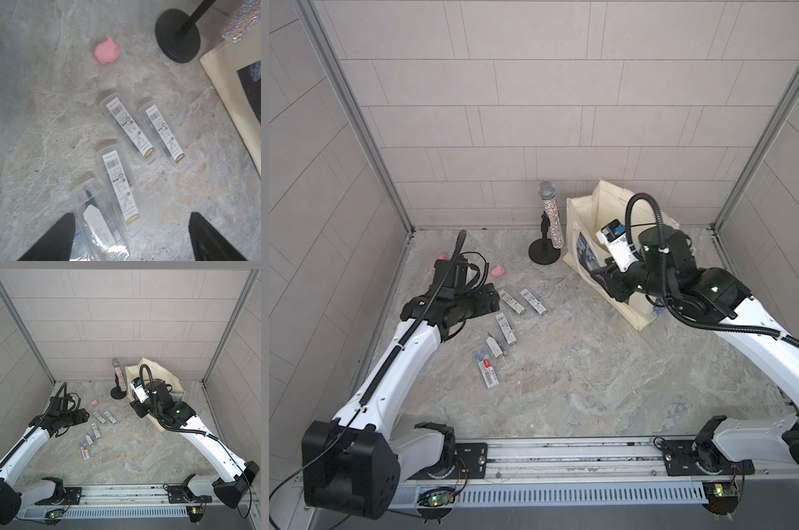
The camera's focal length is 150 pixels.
the white insert @ column 96, row 219 L-R distance from jaws = left by 6 centimeters
jaw tip to the black round stand @ column 178, row 36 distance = 35 centimeters
depth reading for the white insert @ column 96, row 219 = 23 centimeters
distance, fingertips to the cream canvas bag @ column 229, row 104 = 36 centimeters
